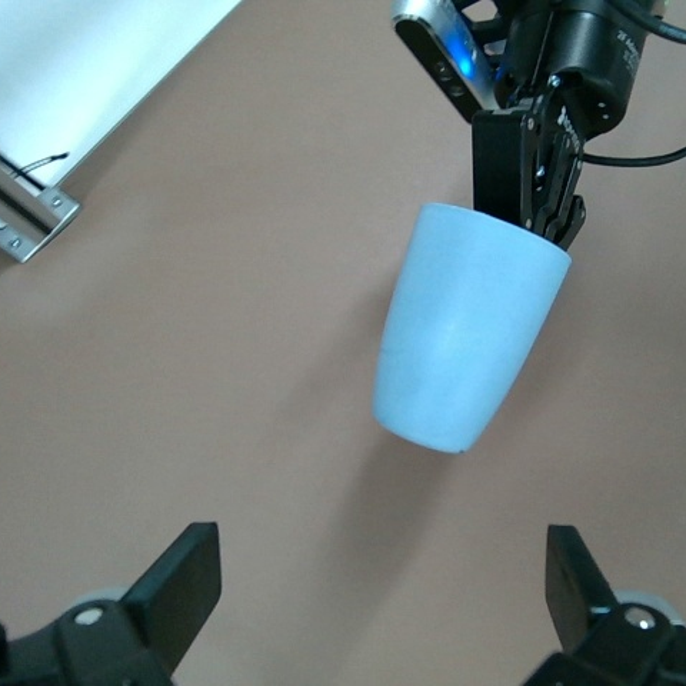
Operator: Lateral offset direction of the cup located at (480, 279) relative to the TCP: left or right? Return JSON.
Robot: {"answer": "right"}
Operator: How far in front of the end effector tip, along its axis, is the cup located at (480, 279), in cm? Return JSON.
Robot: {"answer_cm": 13}
